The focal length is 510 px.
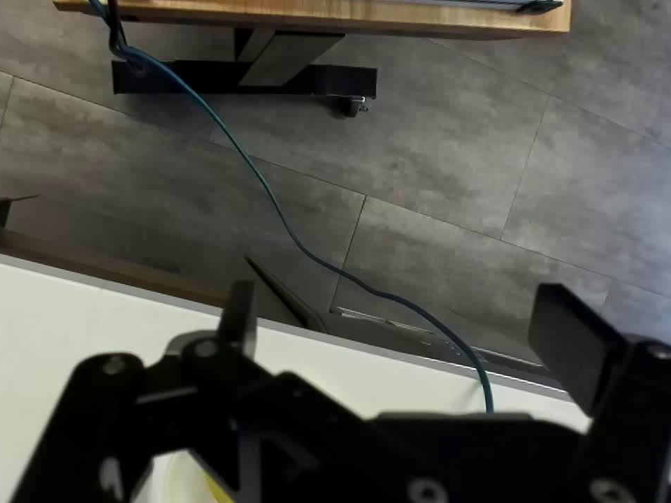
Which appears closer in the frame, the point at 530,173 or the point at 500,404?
the point at 500,404

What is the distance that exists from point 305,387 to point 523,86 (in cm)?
157.6

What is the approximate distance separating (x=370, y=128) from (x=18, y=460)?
1.139 metres

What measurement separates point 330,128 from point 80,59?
62.8cm

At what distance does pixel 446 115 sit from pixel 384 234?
0.369 meters

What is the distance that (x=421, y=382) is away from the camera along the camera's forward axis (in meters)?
0.560

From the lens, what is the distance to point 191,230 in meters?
1.301

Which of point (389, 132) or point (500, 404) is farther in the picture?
point (389, 132)

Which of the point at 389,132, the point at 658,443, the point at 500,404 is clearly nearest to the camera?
the point at 658,443

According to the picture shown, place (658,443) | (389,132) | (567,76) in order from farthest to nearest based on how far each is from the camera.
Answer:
(567,76), (389,132), (658,443)

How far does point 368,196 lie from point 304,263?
0.252m

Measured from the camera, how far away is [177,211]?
50.57 inches

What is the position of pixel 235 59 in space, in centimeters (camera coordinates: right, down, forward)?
(-24.8, -47.6, 125.3)

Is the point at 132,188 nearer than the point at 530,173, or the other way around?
the point at 132,188

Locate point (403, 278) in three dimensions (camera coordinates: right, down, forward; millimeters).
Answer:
(191, 77, 1476)

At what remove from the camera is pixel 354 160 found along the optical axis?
1387mm

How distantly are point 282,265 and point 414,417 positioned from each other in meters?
1.291

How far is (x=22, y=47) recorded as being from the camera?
1.133 meters

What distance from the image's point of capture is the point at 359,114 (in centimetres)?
137.1

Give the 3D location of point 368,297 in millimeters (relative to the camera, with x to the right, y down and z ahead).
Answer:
(90, 131, 1454)

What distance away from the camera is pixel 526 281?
1.591 metres

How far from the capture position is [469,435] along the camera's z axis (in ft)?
0.308

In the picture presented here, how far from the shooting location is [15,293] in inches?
16.76
